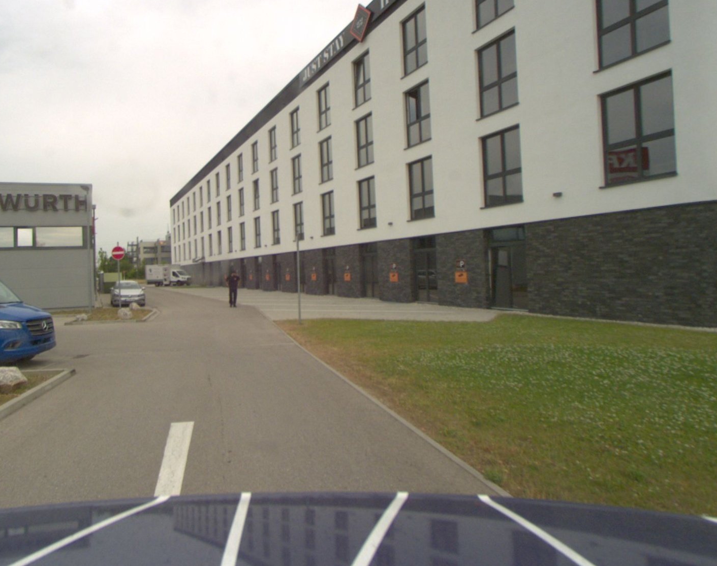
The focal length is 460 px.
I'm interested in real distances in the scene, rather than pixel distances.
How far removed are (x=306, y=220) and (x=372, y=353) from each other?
21.1 meters

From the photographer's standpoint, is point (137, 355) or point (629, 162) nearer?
point (137, 355)

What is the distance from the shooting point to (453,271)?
756 inches

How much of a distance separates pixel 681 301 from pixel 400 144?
1204cm

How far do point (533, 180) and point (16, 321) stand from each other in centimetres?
1500

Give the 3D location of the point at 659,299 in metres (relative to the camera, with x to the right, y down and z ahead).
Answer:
(7.00, 0.34, 13.44)

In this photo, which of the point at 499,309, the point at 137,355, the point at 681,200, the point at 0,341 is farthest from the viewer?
the point at 499,309

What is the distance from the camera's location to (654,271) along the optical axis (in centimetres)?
1346

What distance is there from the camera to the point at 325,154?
92.6 ft

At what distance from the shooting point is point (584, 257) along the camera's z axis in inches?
587

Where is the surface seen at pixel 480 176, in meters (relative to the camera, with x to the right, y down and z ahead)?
(4.07, -3.81, 17.83)

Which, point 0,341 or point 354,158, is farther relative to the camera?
point 354,158

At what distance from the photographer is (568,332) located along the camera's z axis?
509 inches

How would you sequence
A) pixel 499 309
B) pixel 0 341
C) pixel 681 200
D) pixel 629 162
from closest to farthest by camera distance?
pixel 0 341 → pixel 681 200 → pixel 629 162 → pixel 499 309

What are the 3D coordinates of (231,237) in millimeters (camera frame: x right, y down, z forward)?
(-13096, -4578, 45615)

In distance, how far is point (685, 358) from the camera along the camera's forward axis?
369 inches

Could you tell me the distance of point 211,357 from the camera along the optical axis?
32.9 feet

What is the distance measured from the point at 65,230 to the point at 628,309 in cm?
2301

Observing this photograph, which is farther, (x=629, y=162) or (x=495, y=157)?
(x=495, y=157)

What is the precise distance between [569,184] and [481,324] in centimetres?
475

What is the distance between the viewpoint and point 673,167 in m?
13.5

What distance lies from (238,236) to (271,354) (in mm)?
34338

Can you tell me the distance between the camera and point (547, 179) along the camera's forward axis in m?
15.7
